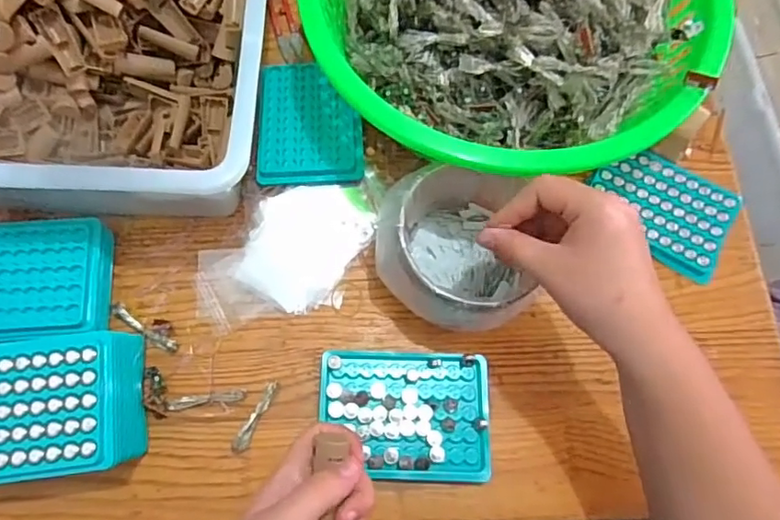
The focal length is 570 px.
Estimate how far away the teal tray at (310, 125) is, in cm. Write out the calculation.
Endpoints: (311, 63), (311, 185)
Real size ≈ 11.1 cm
Size in the image = 185 - 63 = 122 px
Depth = focal length × real size / size in the image = 570 × 11.1 / 122 = 51.9 cm
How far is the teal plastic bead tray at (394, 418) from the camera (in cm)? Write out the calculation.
Endpoints: (318, 414), (490, 414)
Real size ≈ 13.4 cm
Size in the image = 490 - 318 = 172 px
Depth = focal length × real size / size in the image = 570 × 13.4 / 172 = 44.4 cm
